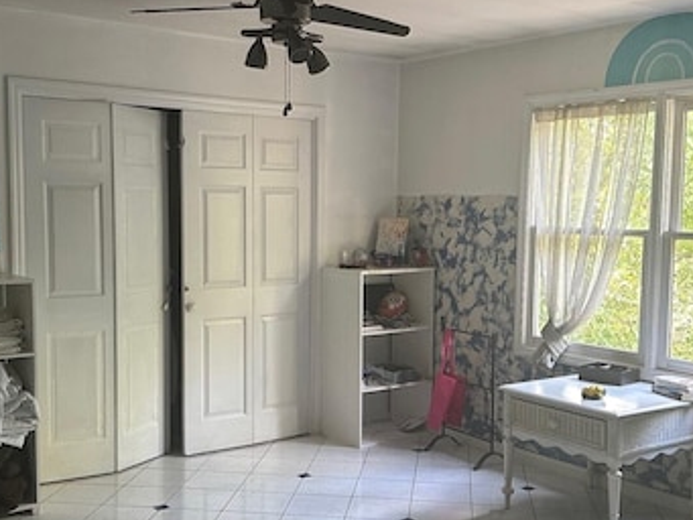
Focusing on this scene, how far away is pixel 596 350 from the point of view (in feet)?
16.8

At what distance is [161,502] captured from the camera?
4665mm

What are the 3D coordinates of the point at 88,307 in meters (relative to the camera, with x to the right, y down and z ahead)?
(-1.48, 0.28, 5.01)

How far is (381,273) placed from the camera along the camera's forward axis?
581 centimetres

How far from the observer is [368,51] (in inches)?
235

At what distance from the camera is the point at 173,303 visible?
5.48m

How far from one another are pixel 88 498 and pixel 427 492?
6.16ft

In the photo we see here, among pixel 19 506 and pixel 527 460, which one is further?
pixel 527 460

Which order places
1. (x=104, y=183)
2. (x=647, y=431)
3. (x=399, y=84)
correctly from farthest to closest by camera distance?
(x=399, y=84) → (x=104, y=183) → (x=647, y=431)

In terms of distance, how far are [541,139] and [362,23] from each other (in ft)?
7.15

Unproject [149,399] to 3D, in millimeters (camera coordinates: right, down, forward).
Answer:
(-1221, 863, 5369)

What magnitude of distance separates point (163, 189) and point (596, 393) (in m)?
2.83

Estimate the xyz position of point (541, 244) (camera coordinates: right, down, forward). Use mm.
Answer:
(1186, -90, 5322)

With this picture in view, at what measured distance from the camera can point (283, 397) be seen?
589 cm

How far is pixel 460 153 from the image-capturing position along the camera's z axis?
5.88 metres

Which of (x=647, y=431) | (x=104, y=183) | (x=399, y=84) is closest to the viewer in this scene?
(x=647, y=431)

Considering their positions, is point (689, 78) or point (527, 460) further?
point (527, 460)

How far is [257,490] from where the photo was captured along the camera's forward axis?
16.0 feet

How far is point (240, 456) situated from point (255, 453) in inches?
3.9

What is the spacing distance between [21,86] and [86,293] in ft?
3.88

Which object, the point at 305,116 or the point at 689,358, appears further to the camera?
the point at 305,116

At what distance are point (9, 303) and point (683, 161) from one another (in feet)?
12.1

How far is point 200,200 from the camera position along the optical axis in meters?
5.43
